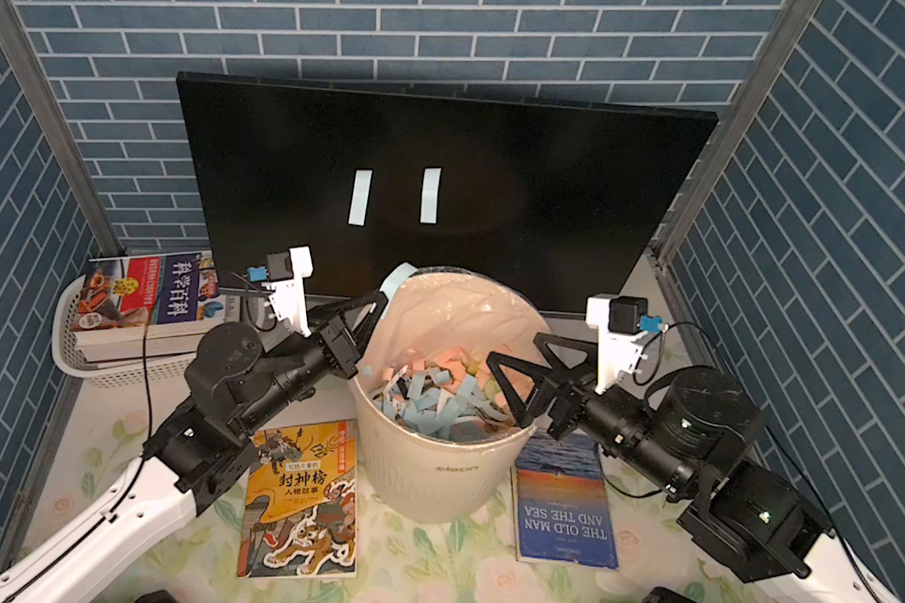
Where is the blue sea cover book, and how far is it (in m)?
(562, 514), 0.864 m
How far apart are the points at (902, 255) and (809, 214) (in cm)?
16.4
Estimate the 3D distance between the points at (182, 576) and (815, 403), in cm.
96.3
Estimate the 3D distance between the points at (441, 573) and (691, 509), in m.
0.440
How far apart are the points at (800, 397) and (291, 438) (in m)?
0.795
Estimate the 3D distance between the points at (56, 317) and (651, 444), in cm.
94.3
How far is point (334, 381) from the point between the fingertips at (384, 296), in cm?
11.0
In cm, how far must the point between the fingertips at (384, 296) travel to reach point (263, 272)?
14.2
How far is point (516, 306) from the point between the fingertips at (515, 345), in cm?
15.2
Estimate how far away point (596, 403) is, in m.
0.549
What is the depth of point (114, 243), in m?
1.226
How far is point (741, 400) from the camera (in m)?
0.459
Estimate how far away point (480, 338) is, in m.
0.864
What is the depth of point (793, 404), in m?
0.908
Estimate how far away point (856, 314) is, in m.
0.784
